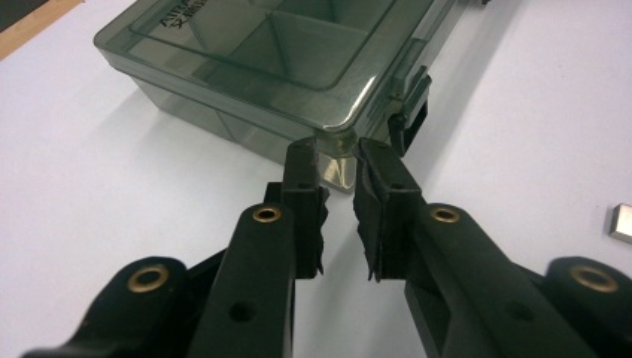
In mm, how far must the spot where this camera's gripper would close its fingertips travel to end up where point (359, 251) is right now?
29

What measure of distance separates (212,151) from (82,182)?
2.74 inches

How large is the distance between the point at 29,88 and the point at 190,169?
154 millimetres

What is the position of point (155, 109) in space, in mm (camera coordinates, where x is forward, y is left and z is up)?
(184, 91, 40)

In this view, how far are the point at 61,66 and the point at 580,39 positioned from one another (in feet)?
1.042

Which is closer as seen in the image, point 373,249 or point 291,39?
point 373,249

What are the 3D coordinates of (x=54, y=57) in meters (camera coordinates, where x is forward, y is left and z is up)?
(0.231, 0.189, 0.088)

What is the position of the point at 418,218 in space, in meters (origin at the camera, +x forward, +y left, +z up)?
(0.072, -0.023, -0.009)

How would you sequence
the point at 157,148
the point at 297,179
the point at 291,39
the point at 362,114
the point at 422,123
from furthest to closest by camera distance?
the point at 157,148, the point at 422,123, the point at 291,39, the point at 362,114, the point at 297,179

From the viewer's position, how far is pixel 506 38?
171mm

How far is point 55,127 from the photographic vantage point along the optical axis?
0.190 metres

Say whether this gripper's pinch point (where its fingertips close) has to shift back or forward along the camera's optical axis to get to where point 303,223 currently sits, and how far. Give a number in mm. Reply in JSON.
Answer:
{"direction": "back", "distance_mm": 38}

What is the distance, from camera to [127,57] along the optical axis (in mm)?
138

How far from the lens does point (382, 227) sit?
0.076 m

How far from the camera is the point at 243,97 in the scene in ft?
0.343

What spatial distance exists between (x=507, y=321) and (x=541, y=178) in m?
0.104

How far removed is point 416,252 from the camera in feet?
0.248

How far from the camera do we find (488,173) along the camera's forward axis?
0.132 metres

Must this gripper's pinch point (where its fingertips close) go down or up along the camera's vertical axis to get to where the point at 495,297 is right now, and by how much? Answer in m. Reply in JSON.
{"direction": "down", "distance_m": 0.016}

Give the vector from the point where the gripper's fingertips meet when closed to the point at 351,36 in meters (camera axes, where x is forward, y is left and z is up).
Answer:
(0.002, -0.002, 0.052)

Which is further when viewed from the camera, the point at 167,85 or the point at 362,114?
the point at 167,85

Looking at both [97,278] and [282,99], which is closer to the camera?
[282,99]

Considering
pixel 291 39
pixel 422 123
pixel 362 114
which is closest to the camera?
pixel 362 114

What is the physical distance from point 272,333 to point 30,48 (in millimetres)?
311

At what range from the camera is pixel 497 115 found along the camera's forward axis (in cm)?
14.6

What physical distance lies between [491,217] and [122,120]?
0.637ft

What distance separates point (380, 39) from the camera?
0.362 ft
